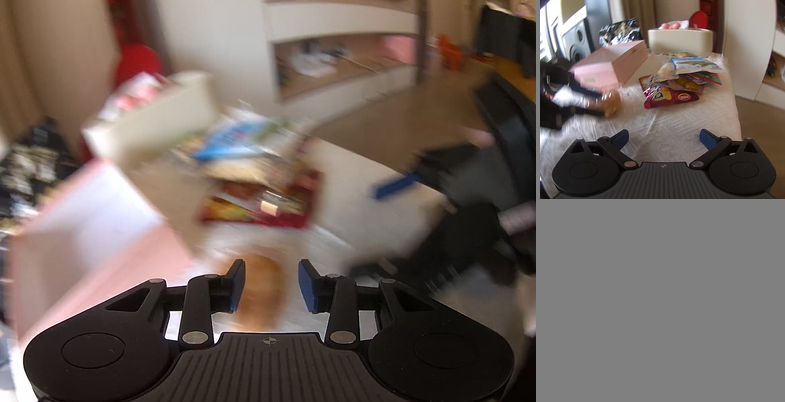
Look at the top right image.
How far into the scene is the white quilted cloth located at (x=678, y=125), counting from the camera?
0.157 meters or so.

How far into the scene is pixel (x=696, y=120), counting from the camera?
0.161 meters or so.

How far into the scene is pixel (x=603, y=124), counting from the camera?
0.166 meters or so.

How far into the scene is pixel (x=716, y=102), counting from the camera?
0.185 meters or so.

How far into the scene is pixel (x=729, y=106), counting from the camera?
0.176 meters or so.

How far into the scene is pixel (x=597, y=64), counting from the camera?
0.212 meters or so.

